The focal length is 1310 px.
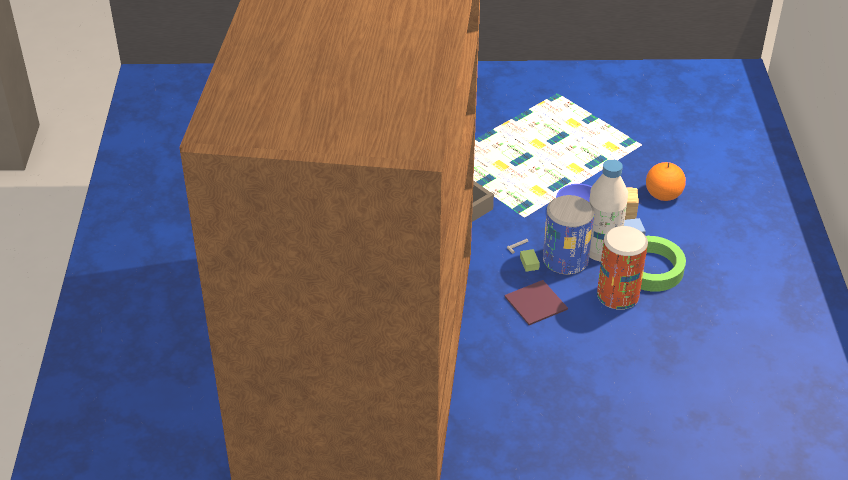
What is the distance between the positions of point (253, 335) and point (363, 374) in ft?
0.462

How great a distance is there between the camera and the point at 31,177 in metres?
3.242

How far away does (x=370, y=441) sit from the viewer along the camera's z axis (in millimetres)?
1664

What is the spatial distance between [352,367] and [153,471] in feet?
1.299

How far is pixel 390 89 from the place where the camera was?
4.797ft

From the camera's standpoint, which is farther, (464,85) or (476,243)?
(476,243)

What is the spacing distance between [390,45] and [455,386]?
1.936ft

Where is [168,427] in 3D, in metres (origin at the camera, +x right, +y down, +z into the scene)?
(-0.362, 0.266, 1.851)

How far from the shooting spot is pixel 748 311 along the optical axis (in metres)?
2.025

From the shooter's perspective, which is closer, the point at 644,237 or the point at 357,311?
the point at 357,311

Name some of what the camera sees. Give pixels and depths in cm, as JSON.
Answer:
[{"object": "block", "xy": [529, 260], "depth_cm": 208.8}]

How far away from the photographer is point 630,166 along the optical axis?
2.289 metres

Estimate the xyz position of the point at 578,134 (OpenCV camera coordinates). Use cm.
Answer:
(27.9, -19.0, 235.6)

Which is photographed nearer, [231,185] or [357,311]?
[231,185]

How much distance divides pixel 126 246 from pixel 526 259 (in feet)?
2.136

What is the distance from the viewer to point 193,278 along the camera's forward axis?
207.6cm

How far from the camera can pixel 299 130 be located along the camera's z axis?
4.612 ft

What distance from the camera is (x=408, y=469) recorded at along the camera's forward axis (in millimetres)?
1693
